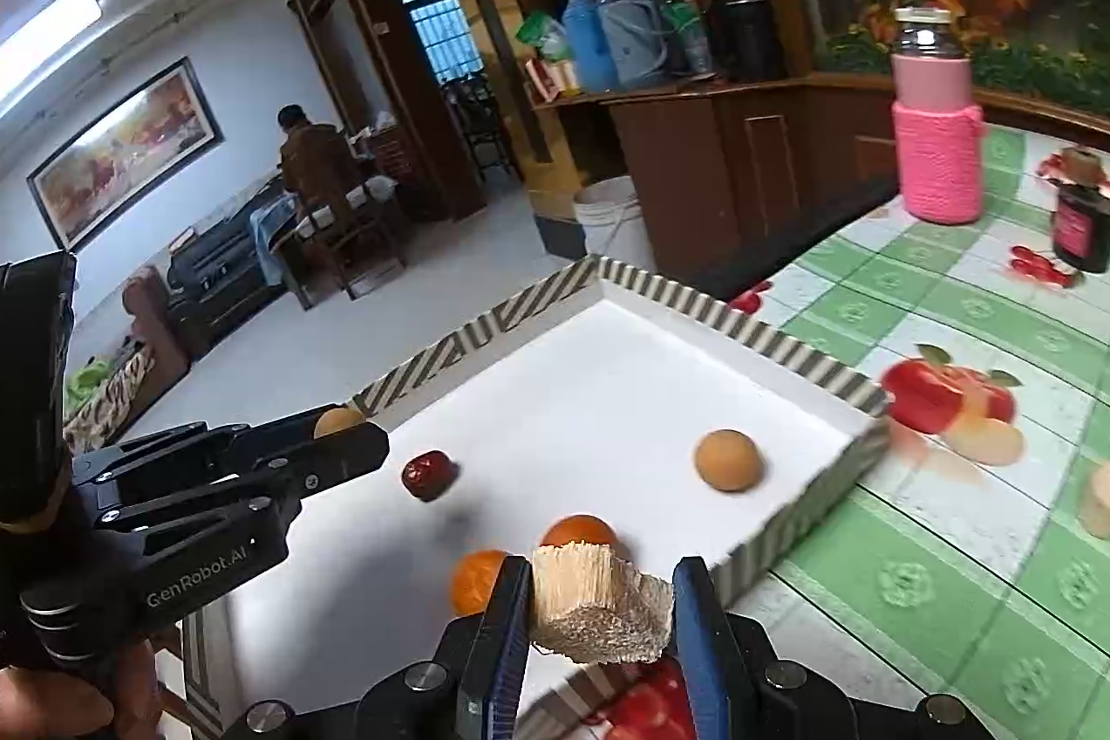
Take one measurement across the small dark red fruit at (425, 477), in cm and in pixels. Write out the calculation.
True size ~ 2.8 cm
Edges: (410, 493), (447, 456)
Size in pixels = sqrt((447 - 410)**2 + (493 - 456)**2) = 52 px
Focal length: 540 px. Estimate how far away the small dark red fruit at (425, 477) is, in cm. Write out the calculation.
Depth = focal length * true size / size in pixels = 540 * 2.8 / 52 = 29.1 cm
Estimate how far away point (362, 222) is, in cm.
281.7
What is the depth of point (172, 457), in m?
0.159
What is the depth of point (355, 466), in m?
0.185
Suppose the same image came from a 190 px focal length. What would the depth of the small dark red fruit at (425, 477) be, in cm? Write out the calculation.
Depth = focal length * true size / size in pixels = 190 * 2.8 / 52 = 10.2 cm
